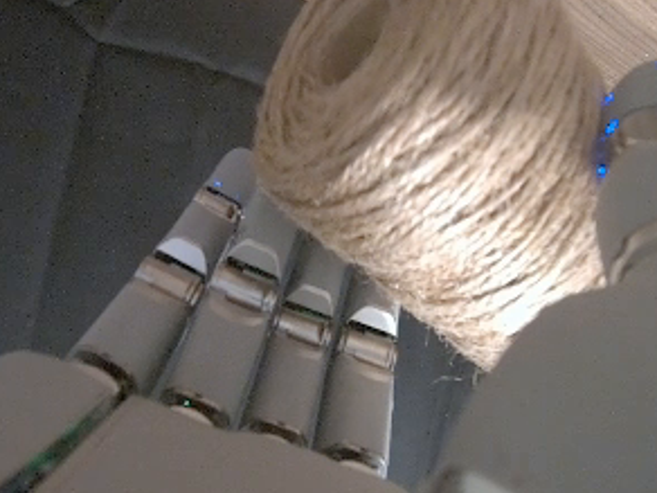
1. How far apart are the point at (23, 309) and the point at (174, 390) in real space, point to point? Reply in plain English.
~37.6 cm
2. Roughly how far is the cylinder @ (442, 120) from the point at (502, 201) in the actual scene? Reply in plain English.
1.9 cm or so.
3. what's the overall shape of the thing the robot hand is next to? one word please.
cylinder
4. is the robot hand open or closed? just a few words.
open, with fingers extended
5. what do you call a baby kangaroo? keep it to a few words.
a joey
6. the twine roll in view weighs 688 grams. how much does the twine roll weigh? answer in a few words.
688 grams
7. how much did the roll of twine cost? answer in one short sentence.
i can't tell the price of the twine from a photo.
